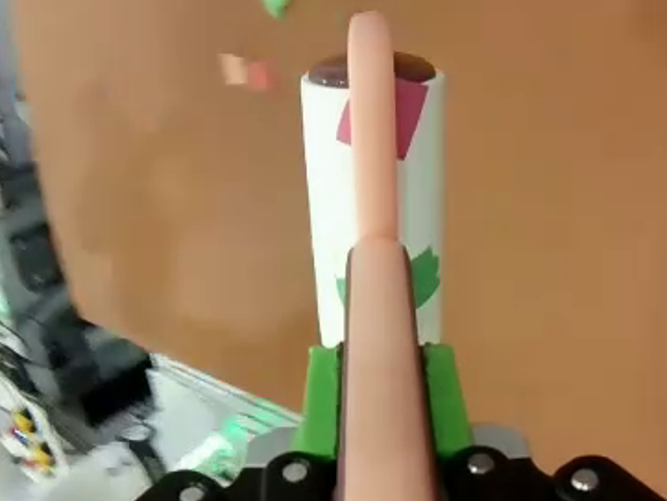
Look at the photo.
Answer this for the image: the lint roller located at (372, 193) closer to the camera than the surface at (634, 268)? Return a boolean.

true

If you measured from the camera, how much farther would the surface at (24, 80) be than the surface at (575, 78) in millimeters? Leave out the unit.

569

How much distance separates the camera from the surface at (102, 65) in millimeters? Leave out the unit.

743

What's the difference between how far the surface at (145, 12) is and how far the surface at (536, 270) is from the camera in millimeters? Leave out the unit.

221

